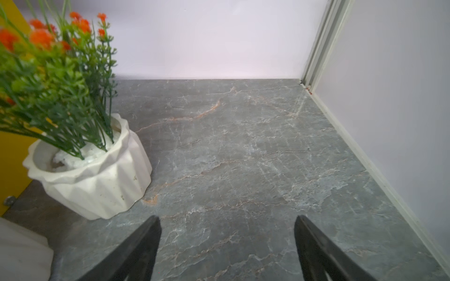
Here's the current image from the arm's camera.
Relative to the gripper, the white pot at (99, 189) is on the left.
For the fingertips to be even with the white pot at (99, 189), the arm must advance 0.047 metres.
